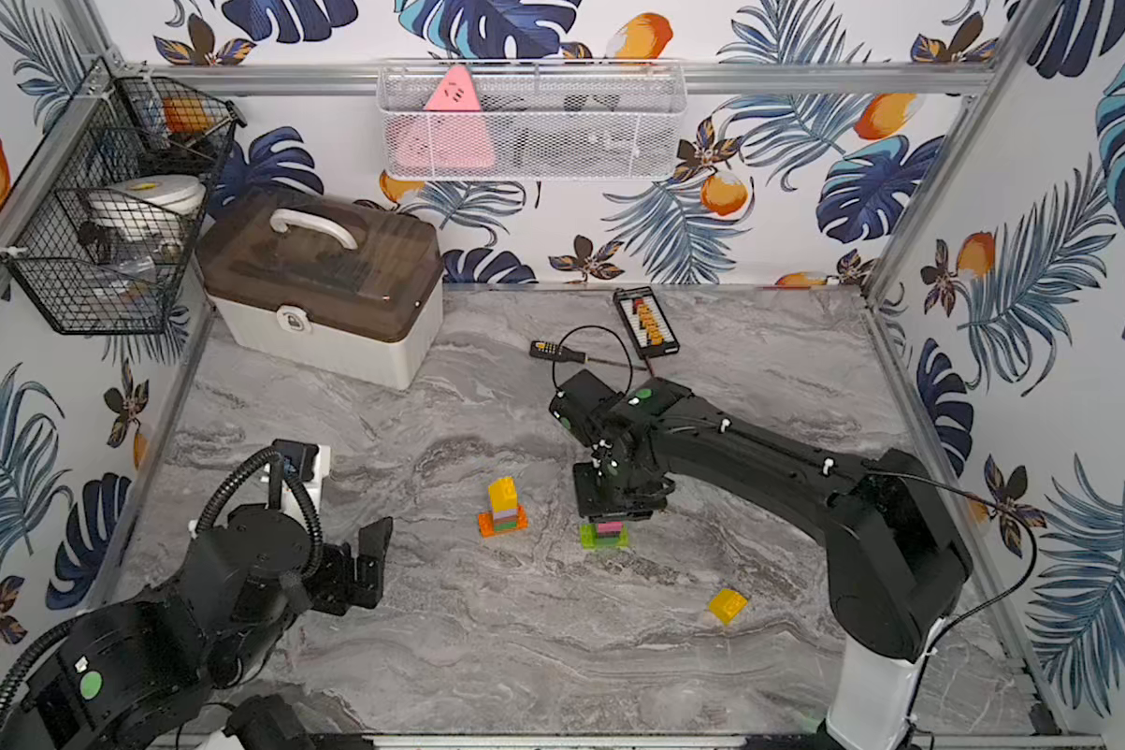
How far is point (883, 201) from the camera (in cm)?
112.9
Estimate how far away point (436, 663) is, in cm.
84.4
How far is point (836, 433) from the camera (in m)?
1.046
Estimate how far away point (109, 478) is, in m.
0.988
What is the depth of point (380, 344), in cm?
98.8
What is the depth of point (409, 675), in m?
0.833
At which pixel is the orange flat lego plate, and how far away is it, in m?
(486, 526), 0.941 m
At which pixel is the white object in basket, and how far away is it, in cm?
(152, 205), 81.1 cm
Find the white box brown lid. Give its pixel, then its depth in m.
(336, 282), 0.995 m
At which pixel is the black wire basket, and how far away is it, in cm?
(102, 216), 81.5 cm
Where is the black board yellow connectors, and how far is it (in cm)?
(645, 318), 117.0 cm
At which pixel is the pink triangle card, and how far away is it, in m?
(449, 136), 0.884 m
